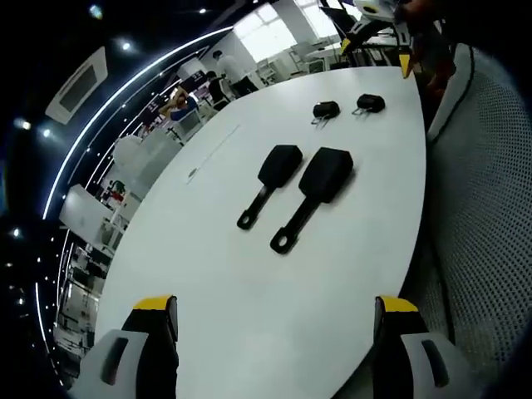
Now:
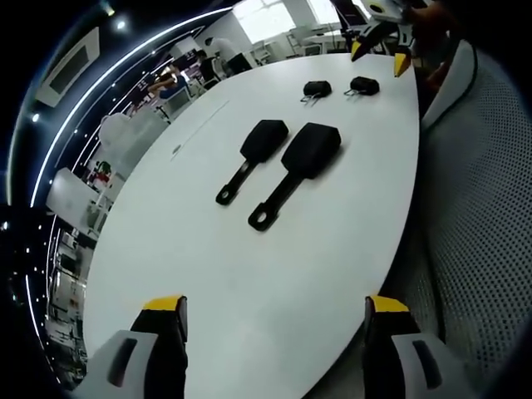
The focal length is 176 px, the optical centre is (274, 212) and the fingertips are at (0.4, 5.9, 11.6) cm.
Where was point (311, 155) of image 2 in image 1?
[326, 180]
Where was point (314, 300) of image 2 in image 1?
[333, 316]
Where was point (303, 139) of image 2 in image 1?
[318, 164]
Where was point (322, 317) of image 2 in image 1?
[341, 331]
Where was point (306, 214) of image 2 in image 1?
[324, 237]
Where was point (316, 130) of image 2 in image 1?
[329, 155]
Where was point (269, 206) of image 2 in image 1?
[289, 230]
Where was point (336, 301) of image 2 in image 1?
[353, 315]
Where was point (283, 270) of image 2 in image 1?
[304, 291]
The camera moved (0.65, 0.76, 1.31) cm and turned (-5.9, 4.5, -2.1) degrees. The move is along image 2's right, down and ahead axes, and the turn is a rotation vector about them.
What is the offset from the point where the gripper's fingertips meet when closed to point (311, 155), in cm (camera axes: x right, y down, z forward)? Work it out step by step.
In image 1: (326, 180)
Lens distortion: small
Without the rotation = (326, 180) rotated by (5.9, -4.5, 2.1) degrees = (314, 163)
Shift in y = 163 - 155 = 8 px, too small to triangulate
Estimated depth ≈ 19.0 cm
Right of the camera ≈ 4.2 cm
Down from the camera ≈ -6.4 cm
From the fingertips = (right, down, depth) - fingertips = (4.2, -6.4, 19.0) - (0.4, 5.9, 11.6) = (3.8, -12.3, 7.4) cm
Between the fingers? no
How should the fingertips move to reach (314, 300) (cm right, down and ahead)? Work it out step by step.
In image 1: (333, 316)
Lens distortion: too large to triangulate
Estimated depth ≈ 14.1 cm
Right of the camera ≈ 3.6 cm
Down from the camera ≈ 7.9 cm
From the fingertips = (right, down, depth) - fingertips = (3.6, 7.9, 14.1) - (0.4, 5.9, 11.6) = (3.2, 2.0, 2.5) cm
Between the fingers? no
